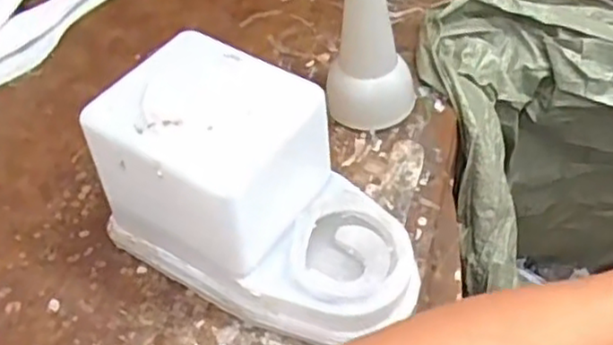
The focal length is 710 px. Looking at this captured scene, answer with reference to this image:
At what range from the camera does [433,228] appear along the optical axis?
491mm

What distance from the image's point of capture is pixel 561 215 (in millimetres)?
790

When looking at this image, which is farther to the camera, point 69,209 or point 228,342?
point 69,209

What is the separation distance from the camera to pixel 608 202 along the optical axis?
753 millimetres

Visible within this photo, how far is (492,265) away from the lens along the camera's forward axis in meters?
0.568

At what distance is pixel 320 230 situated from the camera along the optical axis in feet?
1.499

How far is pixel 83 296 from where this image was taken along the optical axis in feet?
1.528

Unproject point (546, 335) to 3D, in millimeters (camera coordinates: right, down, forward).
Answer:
(103, 70, 299)

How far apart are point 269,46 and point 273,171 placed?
0.239 metres

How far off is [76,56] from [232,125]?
0.943ft

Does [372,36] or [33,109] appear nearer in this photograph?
[372,36]

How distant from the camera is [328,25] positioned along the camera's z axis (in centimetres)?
63.1

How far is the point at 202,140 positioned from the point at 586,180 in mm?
479

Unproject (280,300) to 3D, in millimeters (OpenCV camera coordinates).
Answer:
(-15, 75, 419)

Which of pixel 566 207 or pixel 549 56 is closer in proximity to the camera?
pixel 549 56

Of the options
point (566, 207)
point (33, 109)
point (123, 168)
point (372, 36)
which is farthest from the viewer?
point (566, 207)

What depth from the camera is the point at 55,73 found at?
2.007ft

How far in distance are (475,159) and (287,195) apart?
0.663 feet

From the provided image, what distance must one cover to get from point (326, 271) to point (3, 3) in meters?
0.416

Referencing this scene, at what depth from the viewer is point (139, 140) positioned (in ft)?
1.288

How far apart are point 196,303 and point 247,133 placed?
0.125 m

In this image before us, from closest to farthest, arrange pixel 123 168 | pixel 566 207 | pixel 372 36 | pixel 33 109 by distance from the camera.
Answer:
pixel 123 168
pixel 372 36
pixel 33 109
pixel 566 207

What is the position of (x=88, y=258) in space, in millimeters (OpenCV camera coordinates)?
(-144, 57, 484)
